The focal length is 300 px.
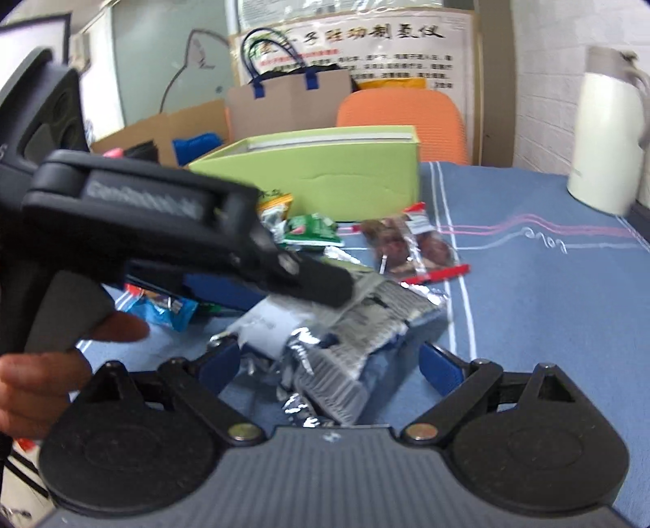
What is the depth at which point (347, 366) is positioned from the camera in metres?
0.122

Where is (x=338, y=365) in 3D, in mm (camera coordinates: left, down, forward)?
(-2, 39, 123)

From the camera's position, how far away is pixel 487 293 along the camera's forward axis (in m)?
0.217

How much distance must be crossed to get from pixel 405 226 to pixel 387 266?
1.73 inches

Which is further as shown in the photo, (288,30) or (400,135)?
(288,30)

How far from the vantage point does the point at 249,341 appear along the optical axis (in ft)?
0.473

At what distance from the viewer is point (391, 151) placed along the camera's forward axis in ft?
0.937

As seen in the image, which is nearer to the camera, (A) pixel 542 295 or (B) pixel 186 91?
(A) pixel 542 295

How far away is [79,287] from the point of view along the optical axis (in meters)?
0.090

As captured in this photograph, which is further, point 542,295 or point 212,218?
point 542,295

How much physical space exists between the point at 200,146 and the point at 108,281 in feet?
3.304

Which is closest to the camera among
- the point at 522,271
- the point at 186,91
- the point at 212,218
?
the point at 212,218

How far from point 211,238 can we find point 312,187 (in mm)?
272

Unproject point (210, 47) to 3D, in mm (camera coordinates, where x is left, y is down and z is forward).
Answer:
(558, -1012, 1011)

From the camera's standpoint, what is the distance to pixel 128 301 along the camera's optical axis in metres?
0.254

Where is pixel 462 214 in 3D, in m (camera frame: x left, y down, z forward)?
(-0.153, -0.068, 0.336)

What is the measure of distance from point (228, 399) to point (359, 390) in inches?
3.61

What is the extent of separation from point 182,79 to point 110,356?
1.471m

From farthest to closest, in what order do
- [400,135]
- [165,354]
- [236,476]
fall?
[400,135], [165,354], [236,476]

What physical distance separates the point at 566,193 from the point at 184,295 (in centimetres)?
54.0

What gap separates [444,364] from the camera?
0.362 feet

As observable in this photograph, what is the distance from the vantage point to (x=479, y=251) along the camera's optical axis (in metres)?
0.266

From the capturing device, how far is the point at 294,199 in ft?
1.122
